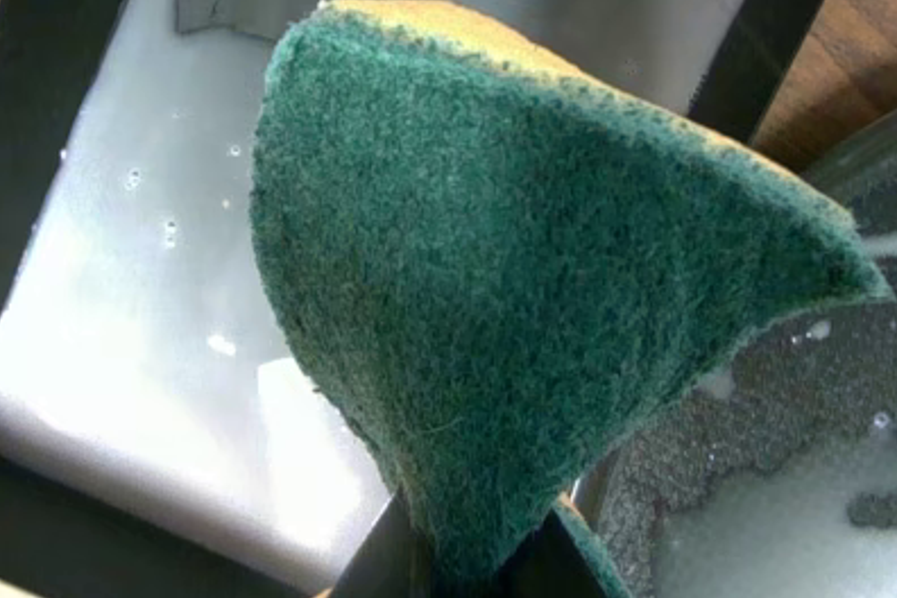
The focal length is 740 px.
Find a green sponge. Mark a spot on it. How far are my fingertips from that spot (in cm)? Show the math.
Where the fingertips would meet: pixel (458, 518), depth: about 9.5 cm
Green sponge: pixel (535, 248), depth: about 7.0 cm
Ahead = object depth - fingertip depth = 7.0 - 9.5 = -2.5 cm
Right of the fingertips: about 0.8 cm
Down from the fingertips: about -3.5 cm
Straight-line distance = sqrt(ahead^2 + right^2 + down^2) = sqrt((-2.5)^2 + 0.8^2 + (-3.5)^2) = 4.4 cm
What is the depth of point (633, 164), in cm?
6.8
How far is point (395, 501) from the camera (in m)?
0.085
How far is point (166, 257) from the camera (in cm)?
23.0
